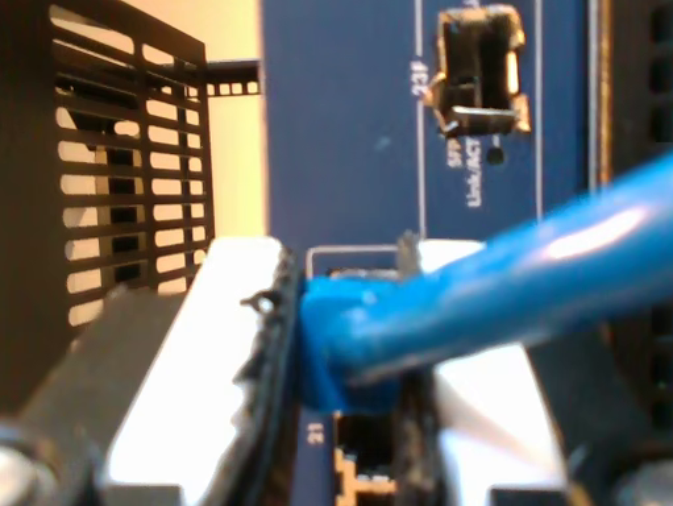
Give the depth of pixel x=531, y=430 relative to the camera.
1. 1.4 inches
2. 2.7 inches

2. 2.7 inches

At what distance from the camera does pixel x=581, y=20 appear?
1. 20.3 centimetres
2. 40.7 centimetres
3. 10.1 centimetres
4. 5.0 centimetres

3. 10.1 centimetres

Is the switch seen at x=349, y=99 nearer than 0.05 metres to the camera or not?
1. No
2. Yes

1. No

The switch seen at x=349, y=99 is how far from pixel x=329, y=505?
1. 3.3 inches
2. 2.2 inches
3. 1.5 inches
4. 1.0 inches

2. 2.2 inches

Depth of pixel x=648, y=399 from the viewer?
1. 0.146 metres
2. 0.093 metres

2. 0.093 metres

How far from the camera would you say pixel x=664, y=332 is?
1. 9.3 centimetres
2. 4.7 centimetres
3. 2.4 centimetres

1. 9.3 centimetres

